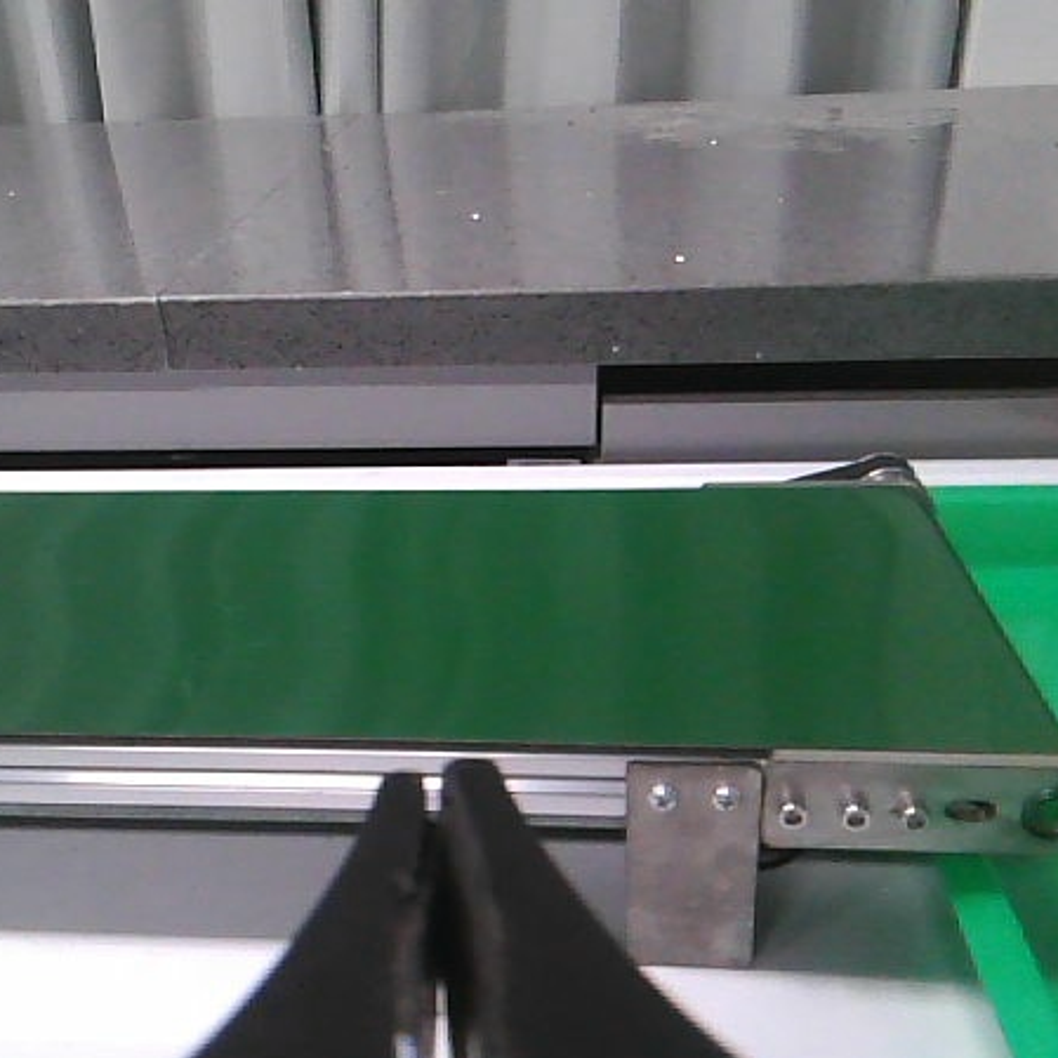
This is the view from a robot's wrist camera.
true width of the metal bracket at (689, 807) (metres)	0.03
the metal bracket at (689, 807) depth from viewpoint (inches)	12
